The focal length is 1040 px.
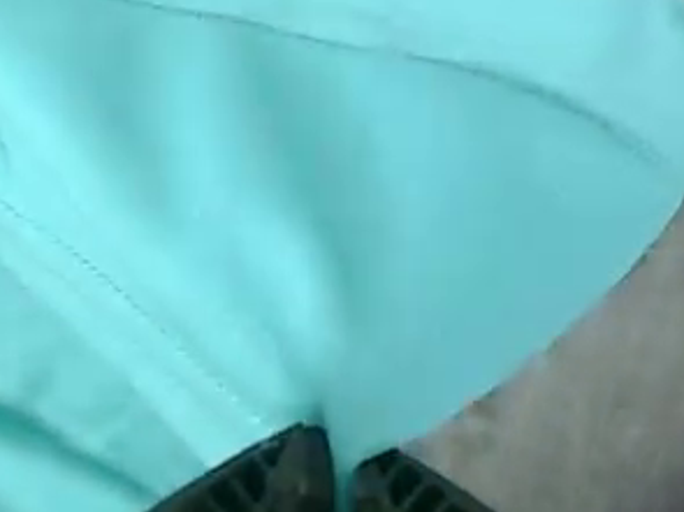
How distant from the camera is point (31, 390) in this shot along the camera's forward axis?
0.763ft

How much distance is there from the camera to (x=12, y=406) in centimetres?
23.4

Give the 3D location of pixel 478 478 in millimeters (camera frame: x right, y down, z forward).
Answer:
(35, 57, 266)

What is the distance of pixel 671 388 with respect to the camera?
26.3 cm

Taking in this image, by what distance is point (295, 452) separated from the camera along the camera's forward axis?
0.127 metres

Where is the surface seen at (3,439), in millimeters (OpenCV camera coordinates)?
(-73, 40, 232)

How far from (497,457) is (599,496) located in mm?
30

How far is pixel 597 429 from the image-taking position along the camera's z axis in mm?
265

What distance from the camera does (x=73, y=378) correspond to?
231 millimetres

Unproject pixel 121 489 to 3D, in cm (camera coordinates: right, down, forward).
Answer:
(-4.8, 5.1, 23.1)

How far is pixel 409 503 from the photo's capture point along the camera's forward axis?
0.118 metres

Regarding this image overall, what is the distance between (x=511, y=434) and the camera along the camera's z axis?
0.866 feet

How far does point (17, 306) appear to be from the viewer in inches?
9.03
